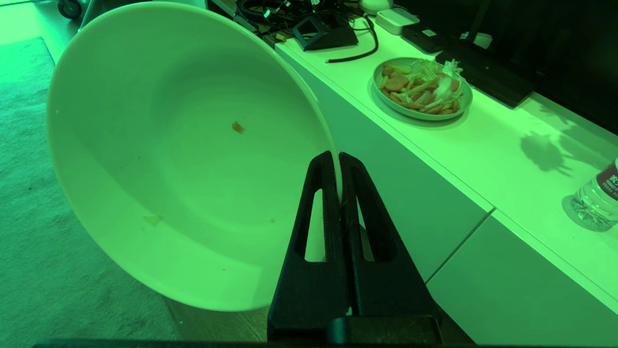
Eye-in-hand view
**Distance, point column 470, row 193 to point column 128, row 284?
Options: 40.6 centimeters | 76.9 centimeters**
76.9 centimeters

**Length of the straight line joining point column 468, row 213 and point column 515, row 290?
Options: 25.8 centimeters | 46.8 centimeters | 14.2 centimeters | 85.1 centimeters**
14.2 centimeters

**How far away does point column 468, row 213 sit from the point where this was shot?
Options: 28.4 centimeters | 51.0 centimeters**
51.0 centimeters

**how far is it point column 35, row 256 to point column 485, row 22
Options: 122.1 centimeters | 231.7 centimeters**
122.1 centimeters

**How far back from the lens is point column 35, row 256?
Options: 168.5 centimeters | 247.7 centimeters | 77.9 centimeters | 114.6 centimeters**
77.9 centimeters

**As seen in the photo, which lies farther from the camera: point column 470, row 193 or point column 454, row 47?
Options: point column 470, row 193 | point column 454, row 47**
point column 454, row 47

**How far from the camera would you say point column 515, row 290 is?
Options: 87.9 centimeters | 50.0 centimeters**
50.0 centimeters

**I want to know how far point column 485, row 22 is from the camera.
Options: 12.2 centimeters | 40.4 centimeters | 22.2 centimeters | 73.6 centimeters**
73.6 centimeters

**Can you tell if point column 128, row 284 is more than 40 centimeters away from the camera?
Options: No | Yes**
Yes

